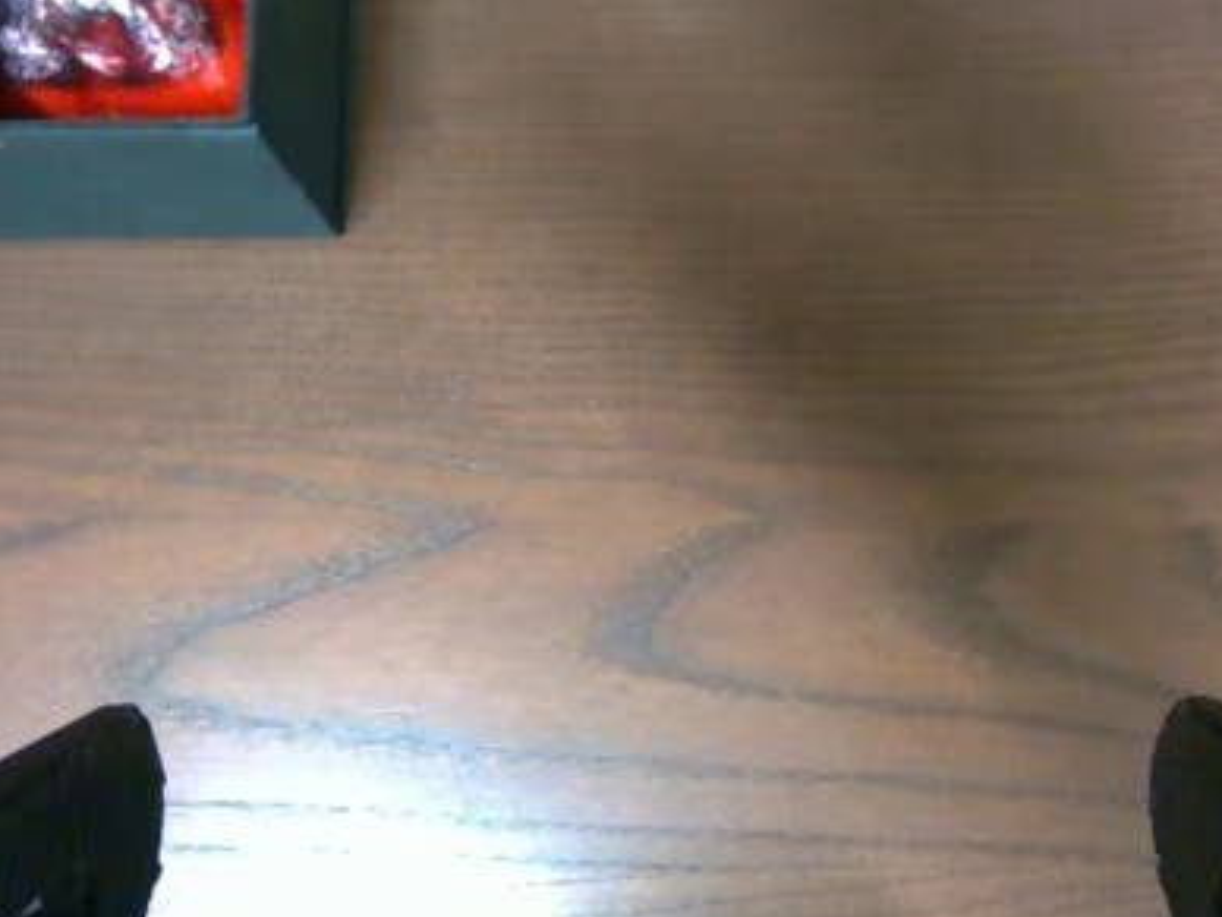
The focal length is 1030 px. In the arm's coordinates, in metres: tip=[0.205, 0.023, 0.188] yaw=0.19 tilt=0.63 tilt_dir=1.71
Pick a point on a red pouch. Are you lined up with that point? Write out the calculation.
Red pouch: pixel (118, 4)
Going straight down, the gripper lands at: (617, 674)
Gap right in the image ≈ -0.137 m
Gap up in the image ≈ 0.176 m
Image right, in the arm's axes = (cos(yaw), sin(yaw)) = (cos(0.19), sin(0.19)) = (0.982, 0.189)
Image up, in the arm's axes = (-sin(yaw), cos(yaw)) = (-0.189, 0.982)
Move = gap right × image right + gap up × image up = -0.137 × (0.982, 0.189) + 0.176 × (-0.189, 0.982) = (-0.168, 0.147) m
New position = tip + move = (0.205, 0.023) + (-0.168, 0.147) = (0.037, 0.170) m
Distance to move = √((-0.168)² + 0.147²) = 0.223 m
Lined up (within 0.02 m)? 0.223 ≥ 0.02, so no
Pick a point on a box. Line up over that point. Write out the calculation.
Box: pixel (228, 178)
Going straight down, the gripper lands at: (617, 674)
Gap right in the image ≈ -0.101 m
Gap up in the image ≈ 0.124 m
Image right, in the arm's axes = (cos(yaw), sin(yaw)) = (cos(0.19), sin(0.19)) = (0.982, 0.189)
Image up, in the arm's axes = (-sin(yaw), cos(yaw)) = (-0.189, 0.982)
Move = gap right × image right + gap up × image up = -0.101 × (0.982, 0.189) + 0.124 × (-0.189, 0.982) = (-0.123, 0.103) m
New position = tip + move = (0.205, 0.023) + (-0.123, 0.103) = (0.082, 0.126) m
Distance to move = √((-0.123)² + 0.103²) = 0.160 m
Lined up before moving (within 0.02 m)? 0.160 ≥ 0.02, so no
